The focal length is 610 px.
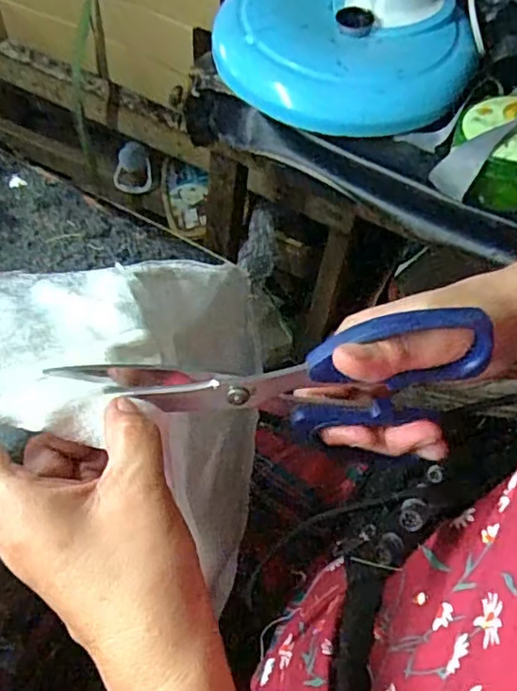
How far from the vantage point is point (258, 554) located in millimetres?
501

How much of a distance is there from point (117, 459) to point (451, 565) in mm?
165

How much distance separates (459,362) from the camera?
0.273 metres

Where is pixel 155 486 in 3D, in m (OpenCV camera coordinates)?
(-0.038, 0.052, 0.219)

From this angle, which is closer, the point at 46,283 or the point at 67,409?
the point at 67,409

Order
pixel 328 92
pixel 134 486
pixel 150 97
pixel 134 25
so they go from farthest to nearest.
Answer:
pixel 150 97, pixel 134 25, pixel 328 92, pixel 134 486

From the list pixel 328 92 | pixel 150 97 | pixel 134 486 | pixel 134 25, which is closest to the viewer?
pixel 134 486

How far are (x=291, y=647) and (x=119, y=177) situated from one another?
109.6cm

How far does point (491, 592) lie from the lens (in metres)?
0.223

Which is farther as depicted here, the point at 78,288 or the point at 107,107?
the point at 107,107

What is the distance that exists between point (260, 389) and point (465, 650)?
0.419 ft

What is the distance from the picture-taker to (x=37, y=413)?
0.818 feet

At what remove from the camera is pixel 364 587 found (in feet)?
1.113

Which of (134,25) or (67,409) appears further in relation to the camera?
(134,25)

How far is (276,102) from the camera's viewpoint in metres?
0.657

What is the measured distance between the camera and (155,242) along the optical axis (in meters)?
0.429

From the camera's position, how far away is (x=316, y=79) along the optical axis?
658 mm

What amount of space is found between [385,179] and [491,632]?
1.700ft

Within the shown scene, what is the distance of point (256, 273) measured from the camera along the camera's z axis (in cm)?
112.0

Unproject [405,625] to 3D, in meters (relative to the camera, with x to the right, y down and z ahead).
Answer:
(0.069, 0.133, 0.283)

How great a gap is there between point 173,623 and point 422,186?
21.48 inches

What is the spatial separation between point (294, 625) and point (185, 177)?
0.964 m

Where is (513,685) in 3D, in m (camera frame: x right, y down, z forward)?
(0.079, 0.106, 0.186)
